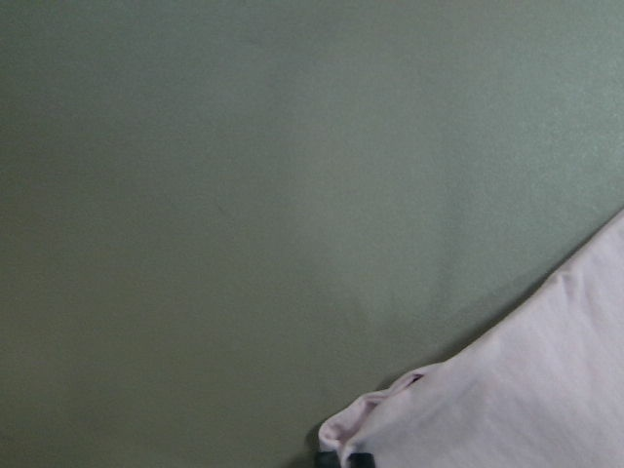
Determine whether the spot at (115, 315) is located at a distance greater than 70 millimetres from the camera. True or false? True.
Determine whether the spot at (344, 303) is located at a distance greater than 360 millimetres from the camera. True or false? False.
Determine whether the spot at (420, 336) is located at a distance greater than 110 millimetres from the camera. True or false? True.
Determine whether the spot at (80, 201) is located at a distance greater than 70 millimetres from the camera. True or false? True.
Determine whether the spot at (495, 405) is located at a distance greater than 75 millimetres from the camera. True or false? True.
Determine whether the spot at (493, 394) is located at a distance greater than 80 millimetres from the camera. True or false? True.
